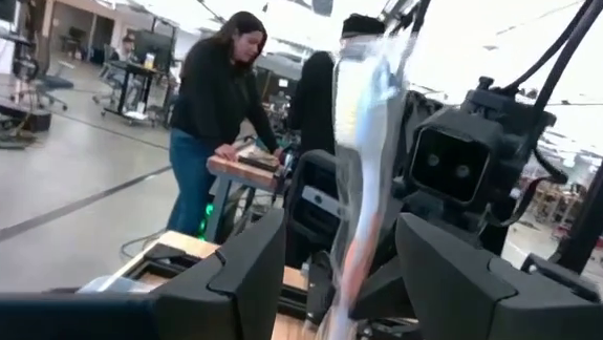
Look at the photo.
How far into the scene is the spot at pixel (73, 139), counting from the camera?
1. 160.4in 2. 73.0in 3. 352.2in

1

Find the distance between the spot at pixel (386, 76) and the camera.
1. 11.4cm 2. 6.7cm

1

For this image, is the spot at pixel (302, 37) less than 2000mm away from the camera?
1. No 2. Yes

1

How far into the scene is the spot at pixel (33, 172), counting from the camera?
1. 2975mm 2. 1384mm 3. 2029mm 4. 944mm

1

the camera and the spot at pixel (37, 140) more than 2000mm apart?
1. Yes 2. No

1

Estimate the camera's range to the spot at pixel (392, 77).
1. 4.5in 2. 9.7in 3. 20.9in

1

